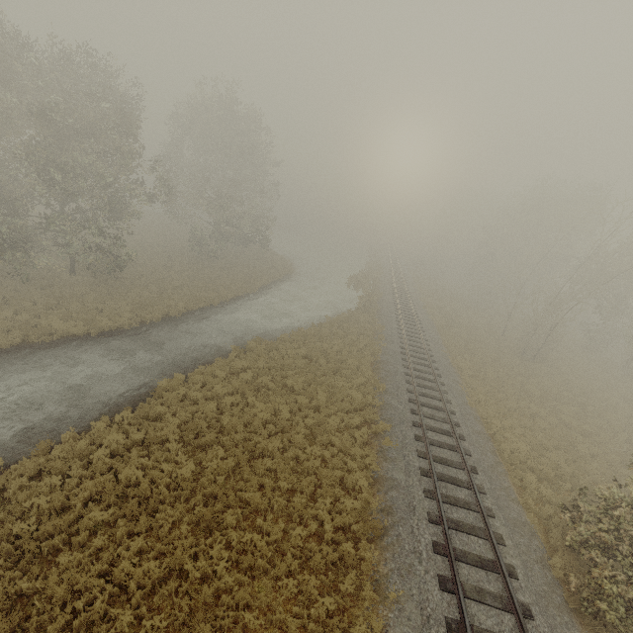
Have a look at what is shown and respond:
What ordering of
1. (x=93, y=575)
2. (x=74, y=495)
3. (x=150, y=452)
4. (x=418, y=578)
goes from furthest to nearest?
(x=150, y=452) > (x=74, y=495) > (x=418, y=578) > (x=93, y=575)

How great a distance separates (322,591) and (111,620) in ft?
16.8

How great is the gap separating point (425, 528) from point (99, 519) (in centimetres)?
984

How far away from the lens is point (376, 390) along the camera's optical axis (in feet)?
58.4

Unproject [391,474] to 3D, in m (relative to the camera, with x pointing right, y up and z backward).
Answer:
(2.90, -6.13, -12.30)

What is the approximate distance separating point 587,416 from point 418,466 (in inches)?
631

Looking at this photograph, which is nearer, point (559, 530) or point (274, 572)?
point (274, 572)

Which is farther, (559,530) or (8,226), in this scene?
(8,226)

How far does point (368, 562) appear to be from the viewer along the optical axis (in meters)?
9.39

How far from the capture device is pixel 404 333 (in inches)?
1017

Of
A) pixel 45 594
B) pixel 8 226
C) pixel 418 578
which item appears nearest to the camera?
pixel 45 594

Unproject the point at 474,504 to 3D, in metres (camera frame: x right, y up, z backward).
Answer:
(5.72, -6.83, -11.47)

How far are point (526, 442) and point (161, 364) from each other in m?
19.7

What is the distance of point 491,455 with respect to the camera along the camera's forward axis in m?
14.6

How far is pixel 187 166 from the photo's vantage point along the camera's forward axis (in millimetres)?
34781

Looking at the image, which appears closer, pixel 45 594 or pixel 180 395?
pixel 45 594

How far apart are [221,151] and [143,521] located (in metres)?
32.4

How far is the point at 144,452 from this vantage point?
11.3 m

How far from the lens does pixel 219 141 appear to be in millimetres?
30156

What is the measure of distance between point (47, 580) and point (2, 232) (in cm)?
2029

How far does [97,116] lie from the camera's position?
781 inches
